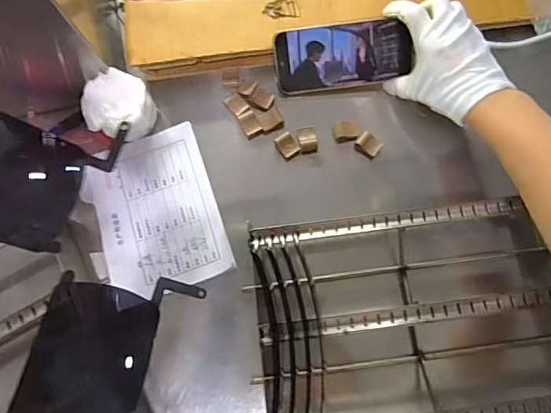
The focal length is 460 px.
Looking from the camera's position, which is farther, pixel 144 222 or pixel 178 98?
pixel 178 98

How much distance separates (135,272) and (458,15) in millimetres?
432

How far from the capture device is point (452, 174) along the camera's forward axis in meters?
0.55

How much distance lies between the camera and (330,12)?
0.53m

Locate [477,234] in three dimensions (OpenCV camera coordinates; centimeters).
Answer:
(21.8, 2.8, 49.5)

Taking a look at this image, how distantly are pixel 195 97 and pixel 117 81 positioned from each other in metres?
0.41

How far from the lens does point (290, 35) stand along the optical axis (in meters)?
0.49

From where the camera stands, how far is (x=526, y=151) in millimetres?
381

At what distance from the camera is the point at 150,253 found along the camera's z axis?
19.64 inches

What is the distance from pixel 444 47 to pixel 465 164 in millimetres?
163

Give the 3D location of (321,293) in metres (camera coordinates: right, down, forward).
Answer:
(0.057, 0.105, 0.581)

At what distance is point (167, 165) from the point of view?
520mm

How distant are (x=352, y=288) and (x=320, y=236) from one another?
17.0cm

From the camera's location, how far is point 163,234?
1.652 feet

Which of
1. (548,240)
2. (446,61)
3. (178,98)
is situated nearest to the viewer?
(548,240)

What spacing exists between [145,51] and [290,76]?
6.68 inches

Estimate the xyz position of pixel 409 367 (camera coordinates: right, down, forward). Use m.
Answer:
(0.141, 0.166, 0.498)

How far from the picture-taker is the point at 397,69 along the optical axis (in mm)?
514

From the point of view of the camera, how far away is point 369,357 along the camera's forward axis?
0.51 meters

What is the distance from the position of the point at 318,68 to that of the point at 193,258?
0.25m

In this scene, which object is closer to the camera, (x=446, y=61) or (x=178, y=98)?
(x=446, y=61)

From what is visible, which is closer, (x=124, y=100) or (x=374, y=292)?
(x=124, y=100)

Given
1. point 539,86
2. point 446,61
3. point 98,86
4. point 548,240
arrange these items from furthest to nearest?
point 539,86, point 98,86, point 446,61, point 548,240
